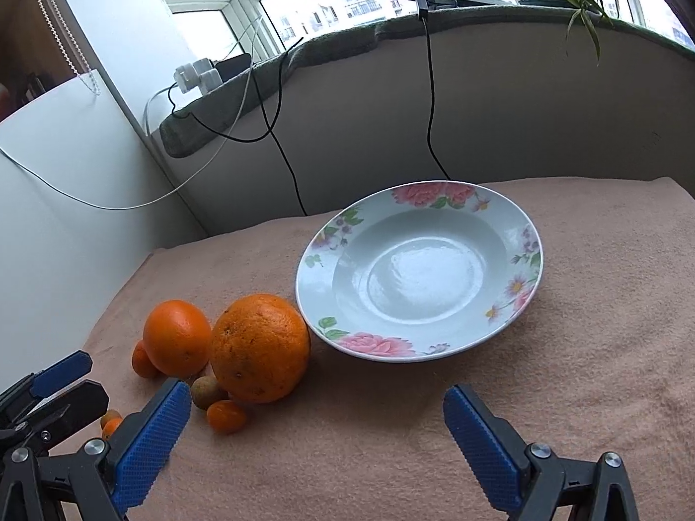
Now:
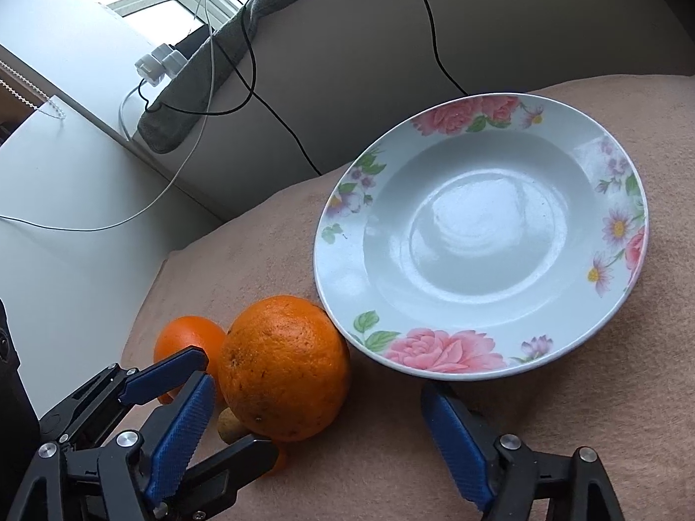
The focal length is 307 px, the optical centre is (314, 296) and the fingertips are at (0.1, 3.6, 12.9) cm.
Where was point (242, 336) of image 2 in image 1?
[238, 314]
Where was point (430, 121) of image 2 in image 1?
[405, 194]
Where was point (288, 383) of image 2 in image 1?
[268, 349]
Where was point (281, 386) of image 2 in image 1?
[263, 350]
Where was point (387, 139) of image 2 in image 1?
[369, 200]
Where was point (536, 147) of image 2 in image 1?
[477, 227]
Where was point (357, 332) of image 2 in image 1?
[320, 327]
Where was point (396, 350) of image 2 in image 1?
[345, 341]
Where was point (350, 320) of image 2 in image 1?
[316, 319]
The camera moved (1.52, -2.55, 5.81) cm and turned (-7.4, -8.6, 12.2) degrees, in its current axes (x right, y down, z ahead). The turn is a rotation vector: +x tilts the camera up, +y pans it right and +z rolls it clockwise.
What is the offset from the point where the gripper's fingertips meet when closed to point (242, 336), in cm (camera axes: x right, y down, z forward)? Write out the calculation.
Same point in image 1: (238, 314)
Lens distortion: small
Without the rotation = (238, 314) rotated by (7.4, 8.6, -12.2) degrees = (286, 285)
Shift in y = 285 - 336 = -51 px
Pixels from centre = 285 - 296 = -11 px
Depth = (focal length · move down - pixels from centre · move ahead) / shift = (307 · (-2.55) - (-11) · 5.81) / (-51) = (-782.85 - (-63.91)) / (-51) = -718.94 / (-51) = 14.1 cm
Right of the camera = (x - centre x) · depth / focal length = (242 - 314) · 14.1 / 307 = -3.3 cm
Down from the camera = (y - centre y) · depth / focal length = (336 - 296) · 14.1 / 307 = 1.8 cm
From the fingertips = (right, down, depth) - fingertips = (-3.3, 1.8, 14.1) - (0.1, 3.6, 12.9) = (-3.4, -1.8, 1.2) cm
Between the fingers? no
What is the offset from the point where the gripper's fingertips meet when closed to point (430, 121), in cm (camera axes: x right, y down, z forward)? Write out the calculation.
Same point in image 1: (405, 194)
Lens distortion: too large to triangulate
Depth ≈ 17.4 cm
Right of the camera ≈ 8.0 cm
Down from the camera ≈ -11.9 cm
From the fingertips = (right, down, depth) - fingertips = (8.0, -11.9, 17.4) - (0.1, 3.6, 12.9) = (7.9, -15.5, 4.5) cm
Between the fingers? no
